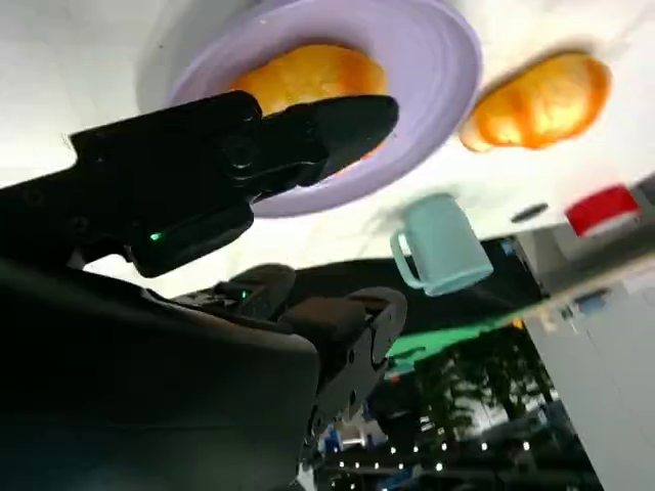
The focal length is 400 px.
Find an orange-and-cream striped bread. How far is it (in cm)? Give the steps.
Pixel: (308, 81)
Opposite edges: (230, 89), (378, 64)
Span in pixels = √((378 − 230)² + (89 − 64)²) = 150 px
Actual span ≈ 7.8 cm
Depth = focal length × actual span ÷ span in pixels = 400 × 7.8 ÷ 150 = 20.8 cm
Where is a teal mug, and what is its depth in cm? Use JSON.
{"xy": [442, 244], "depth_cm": 42.6}
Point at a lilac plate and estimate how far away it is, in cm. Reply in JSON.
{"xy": [440, 72], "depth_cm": 24.5}
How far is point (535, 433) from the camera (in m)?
4.288
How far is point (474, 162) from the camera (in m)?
0.396
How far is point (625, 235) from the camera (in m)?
1.535
